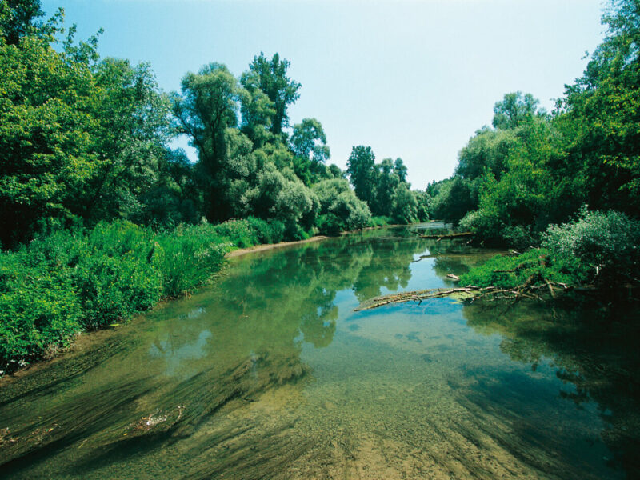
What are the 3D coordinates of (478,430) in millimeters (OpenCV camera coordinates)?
(1875, 2255, 3498)

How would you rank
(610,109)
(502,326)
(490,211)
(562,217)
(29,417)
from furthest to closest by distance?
(490,211) > (562,217) > (610,109) > (502,326) > (29,417)

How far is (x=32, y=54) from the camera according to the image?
11008 millimetres

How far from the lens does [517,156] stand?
62.4ft

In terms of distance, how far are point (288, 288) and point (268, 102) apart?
29.8 metres

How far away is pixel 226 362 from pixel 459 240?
24667 mm

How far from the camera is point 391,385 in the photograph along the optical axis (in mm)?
4648

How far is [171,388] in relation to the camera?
15.6 ft

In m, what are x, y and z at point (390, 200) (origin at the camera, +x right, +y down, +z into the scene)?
(15.79, -8.83, 65.75)

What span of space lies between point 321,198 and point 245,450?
38.8 m

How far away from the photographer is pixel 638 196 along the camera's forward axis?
28.1ft

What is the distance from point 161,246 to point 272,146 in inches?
1050

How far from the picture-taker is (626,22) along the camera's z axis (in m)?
11.4

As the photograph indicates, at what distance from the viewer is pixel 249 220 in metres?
28.1

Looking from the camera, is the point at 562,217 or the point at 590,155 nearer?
the point at 590,155

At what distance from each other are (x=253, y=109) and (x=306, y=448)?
34584 mm

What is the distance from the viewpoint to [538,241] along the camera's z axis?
1472cm

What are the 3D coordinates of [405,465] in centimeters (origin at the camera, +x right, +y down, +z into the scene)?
(87, 231, 302)

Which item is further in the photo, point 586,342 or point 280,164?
point 280,164

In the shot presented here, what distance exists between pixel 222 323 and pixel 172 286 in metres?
3.61

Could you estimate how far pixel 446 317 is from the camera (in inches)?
300

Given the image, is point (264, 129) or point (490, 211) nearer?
point (490, 211)

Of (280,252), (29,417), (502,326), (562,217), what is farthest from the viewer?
(280,252)
